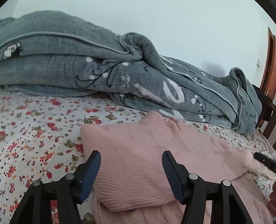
From the viewpoint of this photo, the spot at pixel x=115, y=51 is 33.2 centimetres away.
The spot at pixel x=158, y=206 is at a depth of 11.1 centimetres.
From the lens, the pink knitted sweater near x=153, y=152 is about 20.3 centimetres away.
The bulky grey quilt near x=94, y=67 is at a depth of 29.5 centimetres.
In camera coordinates, the spot at pixel x=89, y=110 has a depth of 28.8 centimetres.
From the viewpoint of this photo, the spot at pixel x=133, y=75 is 32.0 centimetres away.
The spot at pixel x=86, y=100 is at a depth of 33.3 centimetres.
Relative to the camera, the spot at pixel x=71, y=41 sits at a depth of 24.3 centimetres.
